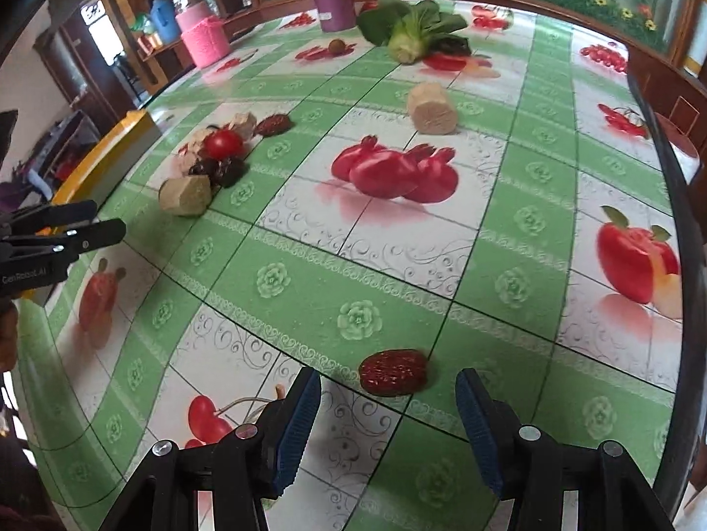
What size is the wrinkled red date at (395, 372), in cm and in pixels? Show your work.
True size ~ 2.9 cm
Endpoints: (359, 374), (426, 371)
Apparent size = sqrt((426 - 359)**2 + (374 - 371)**2) = 67 px
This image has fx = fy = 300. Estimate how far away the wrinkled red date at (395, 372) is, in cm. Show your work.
Distance = focal length * true size / apparent size = 300 * 2.9 / 67 = 13.0 cm
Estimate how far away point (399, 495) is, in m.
0.11
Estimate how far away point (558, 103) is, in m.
0.22
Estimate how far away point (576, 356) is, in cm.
12.9
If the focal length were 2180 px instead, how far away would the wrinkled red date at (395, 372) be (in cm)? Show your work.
Distance = focal length * true size / apparent size = 2180 * 2.9 / 67 = 94.4 cm
